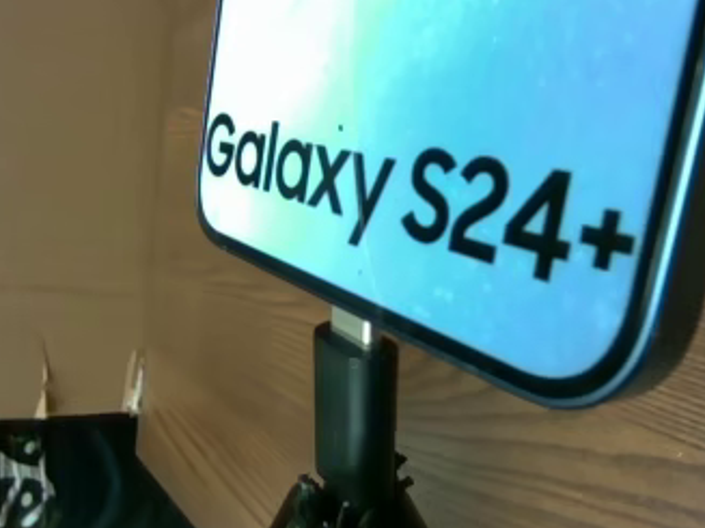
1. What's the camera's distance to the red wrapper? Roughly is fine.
no red wrapper in view
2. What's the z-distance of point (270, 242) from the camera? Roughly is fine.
approx. 3 inches
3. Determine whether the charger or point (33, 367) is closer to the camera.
the charger
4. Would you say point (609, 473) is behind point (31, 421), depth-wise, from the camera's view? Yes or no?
no
